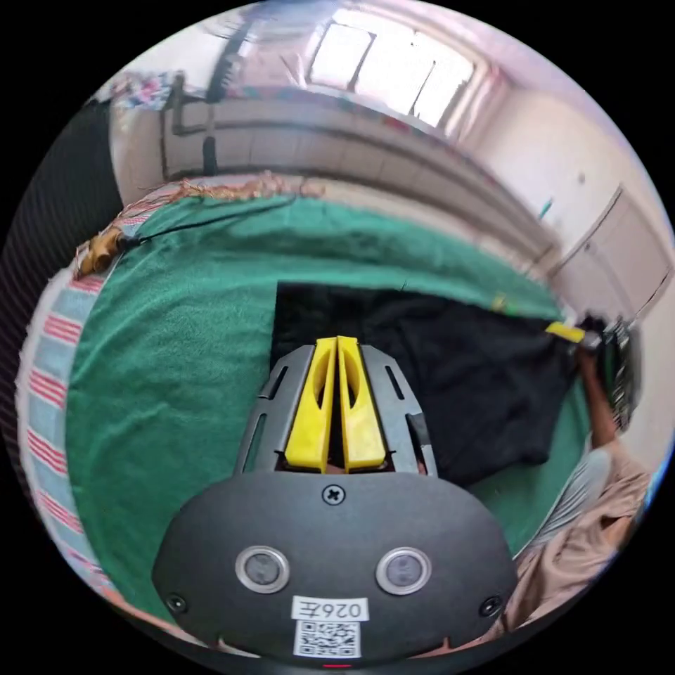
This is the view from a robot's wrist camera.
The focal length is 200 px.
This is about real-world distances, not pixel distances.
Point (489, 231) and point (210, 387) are 2180 mm apart.
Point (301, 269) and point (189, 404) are 245 mm apart.
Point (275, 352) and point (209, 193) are 432 mm apart.
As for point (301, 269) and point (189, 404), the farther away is point (301, 269).
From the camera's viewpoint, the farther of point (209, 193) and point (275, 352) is point (209, 193).
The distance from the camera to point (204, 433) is 157 mm.
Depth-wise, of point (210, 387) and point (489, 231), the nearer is point (210, 387).
